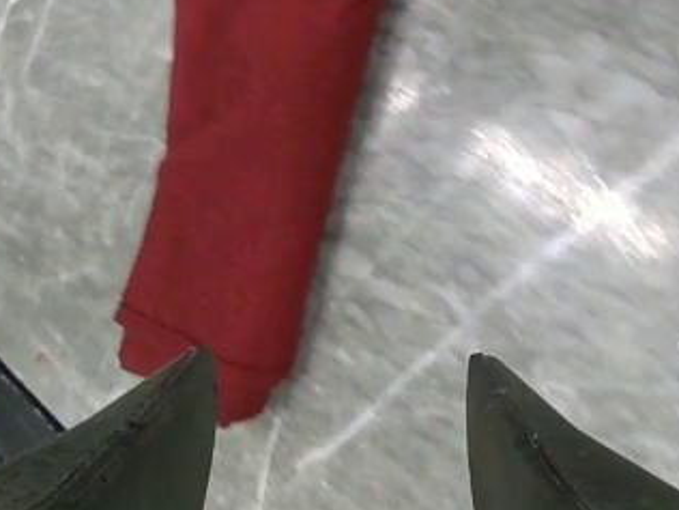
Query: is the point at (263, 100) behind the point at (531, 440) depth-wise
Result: Yes
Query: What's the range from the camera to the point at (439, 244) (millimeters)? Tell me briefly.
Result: Approximately 303 millimeters.
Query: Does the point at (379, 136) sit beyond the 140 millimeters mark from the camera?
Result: Yes
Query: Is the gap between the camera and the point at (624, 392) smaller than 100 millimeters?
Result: No
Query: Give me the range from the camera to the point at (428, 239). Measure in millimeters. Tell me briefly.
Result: About 306 millimeters from the camera.
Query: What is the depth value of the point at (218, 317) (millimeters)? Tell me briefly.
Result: Close to 353 millimeters.
